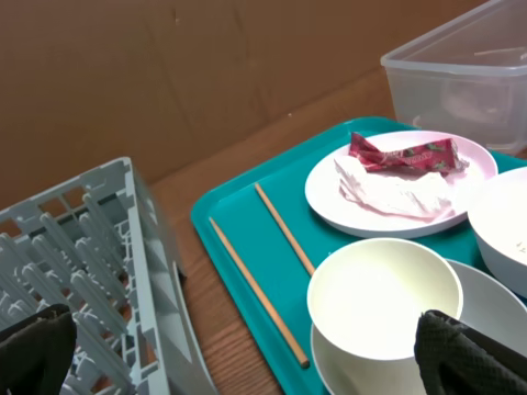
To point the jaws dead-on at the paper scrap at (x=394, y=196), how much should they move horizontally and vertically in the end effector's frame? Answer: Right 14.9 cm and down 8.4 cm.
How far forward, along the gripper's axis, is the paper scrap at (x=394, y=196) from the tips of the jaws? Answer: 25.1 cm.
